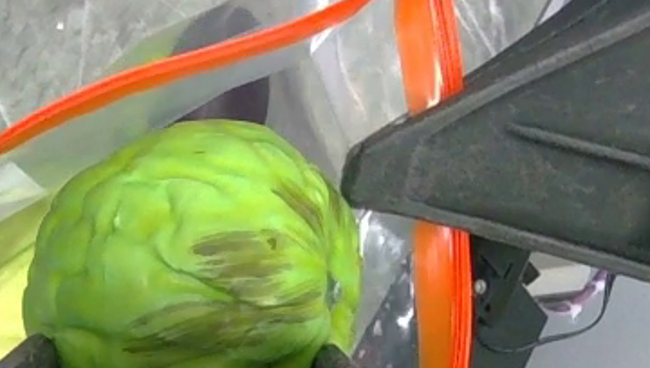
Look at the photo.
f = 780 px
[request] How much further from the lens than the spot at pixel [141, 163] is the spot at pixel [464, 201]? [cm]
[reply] 4.1 cm
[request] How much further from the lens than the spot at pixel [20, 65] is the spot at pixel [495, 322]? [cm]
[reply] 15.0 cm
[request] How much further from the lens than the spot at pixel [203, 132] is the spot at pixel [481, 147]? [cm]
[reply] 3.0 cm
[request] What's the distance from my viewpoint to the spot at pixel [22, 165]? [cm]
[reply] 17.3 cm
